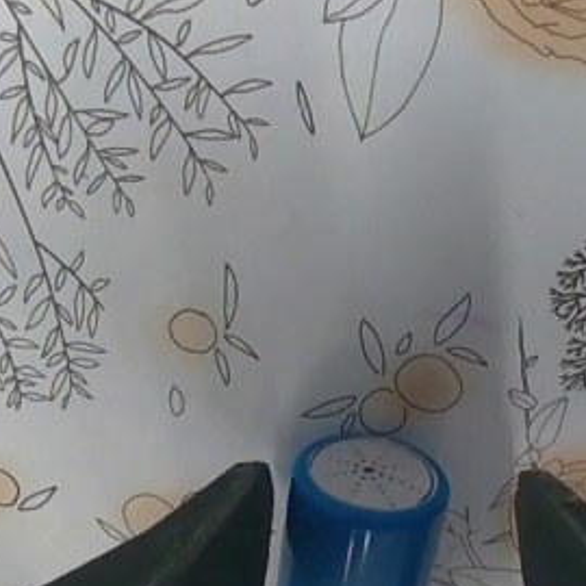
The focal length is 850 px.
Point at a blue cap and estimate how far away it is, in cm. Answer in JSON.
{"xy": [370, 498], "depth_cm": 13.8}
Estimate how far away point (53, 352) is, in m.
0.15
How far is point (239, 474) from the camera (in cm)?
13.7
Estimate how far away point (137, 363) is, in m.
0.15
